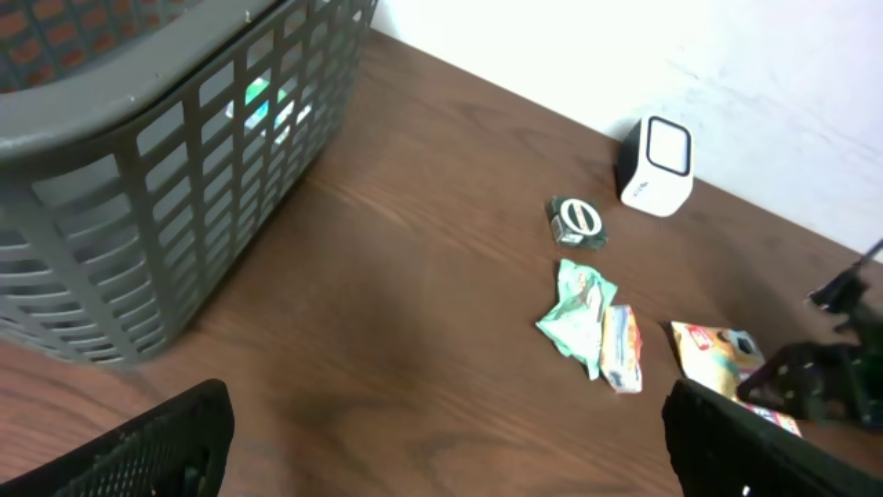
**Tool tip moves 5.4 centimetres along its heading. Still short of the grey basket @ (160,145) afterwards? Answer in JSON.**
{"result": true}

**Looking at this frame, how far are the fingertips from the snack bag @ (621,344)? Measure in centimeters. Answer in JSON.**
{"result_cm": 40.2}

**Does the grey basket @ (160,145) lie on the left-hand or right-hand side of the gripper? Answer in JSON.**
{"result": "left"}

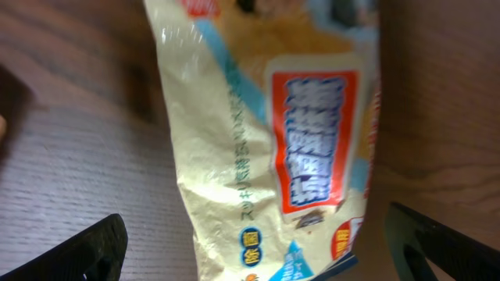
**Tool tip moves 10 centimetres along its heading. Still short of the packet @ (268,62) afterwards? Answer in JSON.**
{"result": false}

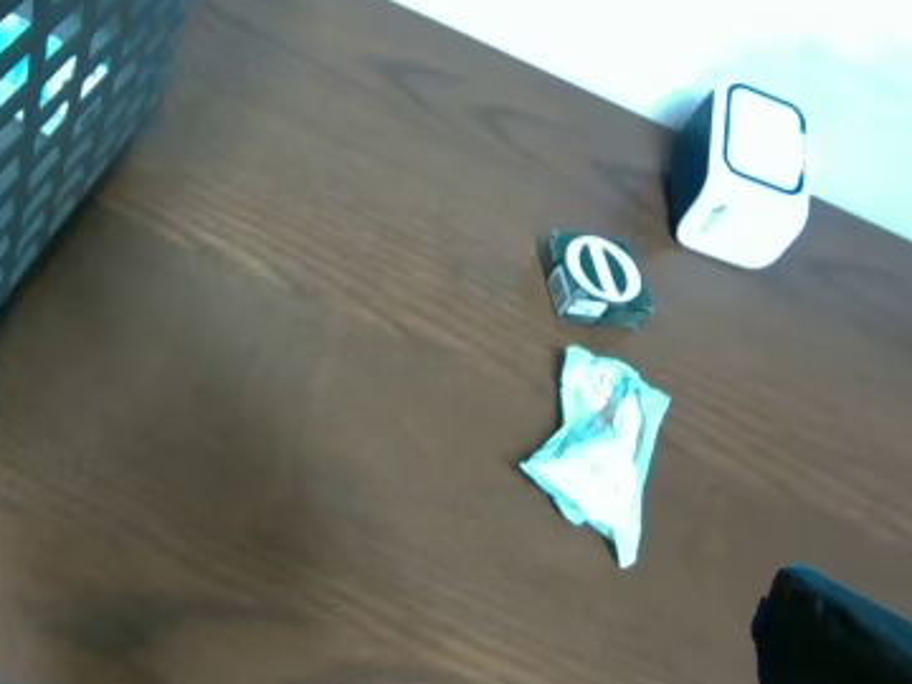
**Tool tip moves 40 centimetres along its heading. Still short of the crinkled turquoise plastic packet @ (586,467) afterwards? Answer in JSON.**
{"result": false}

